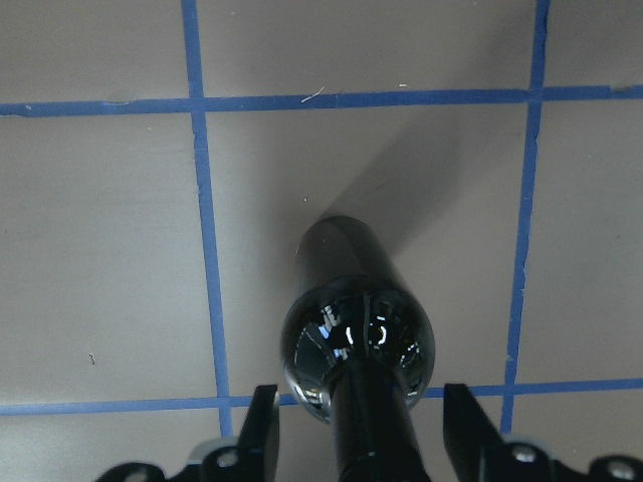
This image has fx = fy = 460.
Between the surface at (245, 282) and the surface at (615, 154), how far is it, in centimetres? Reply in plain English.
roughly 29.5cm
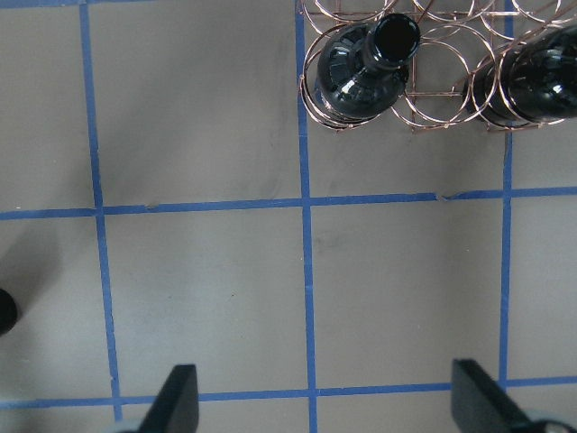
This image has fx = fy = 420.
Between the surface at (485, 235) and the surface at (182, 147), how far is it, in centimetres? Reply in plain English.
roughly 37.3cm
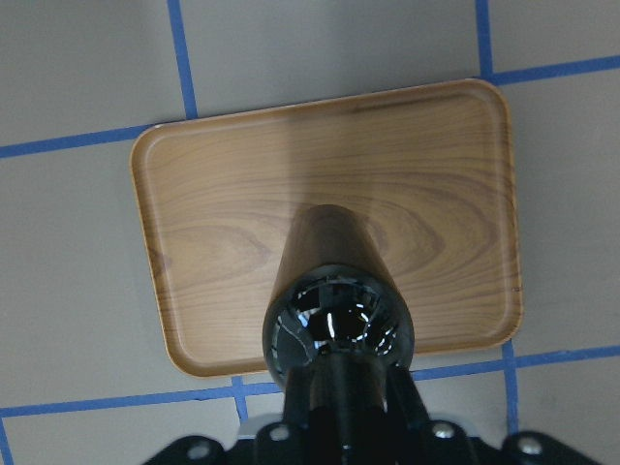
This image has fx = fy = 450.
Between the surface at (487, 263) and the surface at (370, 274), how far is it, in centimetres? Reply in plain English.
roughly 20.4cm
